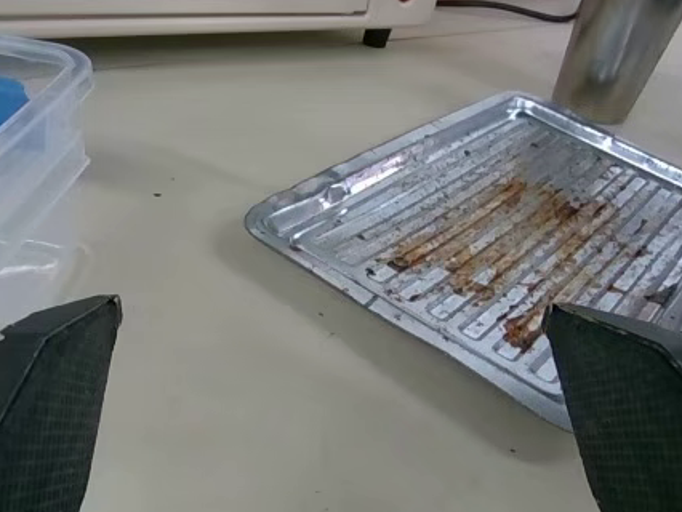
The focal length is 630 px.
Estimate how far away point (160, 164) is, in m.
0.277
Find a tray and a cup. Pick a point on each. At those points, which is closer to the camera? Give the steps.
Tray: pixel (505, 231), depth ≈ 26.3 cm
Cup: pixel (618, 37), depth ≈ 36.3 cm
Comparison: 26.3 < 36.3
Closer to the camera: tray
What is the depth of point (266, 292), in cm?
21.7
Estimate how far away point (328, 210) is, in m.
0.256
